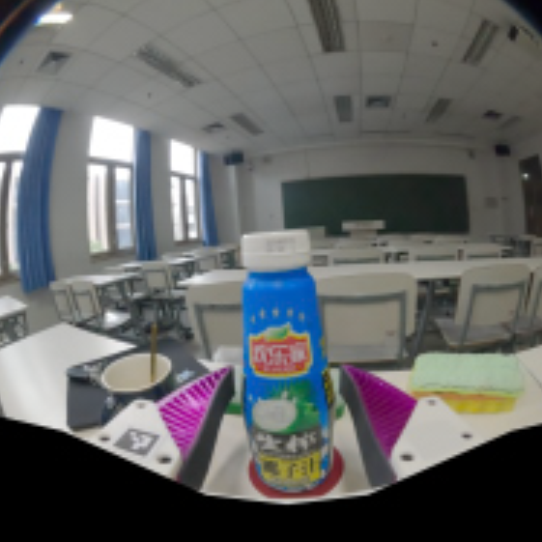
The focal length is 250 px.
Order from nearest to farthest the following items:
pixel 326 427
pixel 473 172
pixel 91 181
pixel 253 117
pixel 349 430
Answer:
pixel 326 427, pixel 349 430, pixel 91 181, pixel 253 117, pixel 473 172

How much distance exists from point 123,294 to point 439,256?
2.646 m

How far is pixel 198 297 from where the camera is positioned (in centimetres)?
103.7

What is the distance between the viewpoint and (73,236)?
2869 mm

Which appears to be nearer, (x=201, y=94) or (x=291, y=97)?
(x=201, y=94)

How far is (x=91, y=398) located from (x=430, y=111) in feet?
17.262

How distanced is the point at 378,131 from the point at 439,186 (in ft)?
6.783

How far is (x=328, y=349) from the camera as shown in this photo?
1.032 metres

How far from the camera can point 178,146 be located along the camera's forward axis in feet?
16.162

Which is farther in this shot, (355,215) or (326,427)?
(355,215)

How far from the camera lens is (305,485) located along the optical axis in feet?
0.472

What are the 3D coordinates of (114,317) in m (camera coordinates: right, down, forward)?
(-1.431, 0.411, 1.957)

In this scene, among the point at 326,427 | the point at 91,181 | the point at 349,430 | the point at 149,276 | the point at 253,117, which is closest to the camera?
the point at 326,427

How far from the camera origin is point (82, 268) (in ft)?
10.126

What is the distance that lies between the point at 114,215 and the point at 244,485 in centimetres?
463.4

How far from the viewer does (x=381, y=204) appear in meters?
5.554

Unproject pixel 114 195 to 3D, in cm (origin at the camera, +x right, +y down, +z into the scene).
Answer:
(-276.3, -131.6, 367.7)

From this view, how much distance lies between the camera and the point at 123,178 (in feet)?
12.516

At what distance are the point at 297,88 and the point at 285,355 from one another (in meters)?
3.870

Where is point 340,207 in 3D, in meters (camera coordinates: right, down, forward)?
(1.674, -1.559, 5.880)

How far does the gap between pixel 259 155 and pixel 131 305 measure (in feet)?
18.212

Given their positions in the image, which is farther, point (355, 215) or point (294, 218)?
point (294, 218)

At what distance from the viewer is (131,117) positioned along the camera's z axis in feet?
9.687
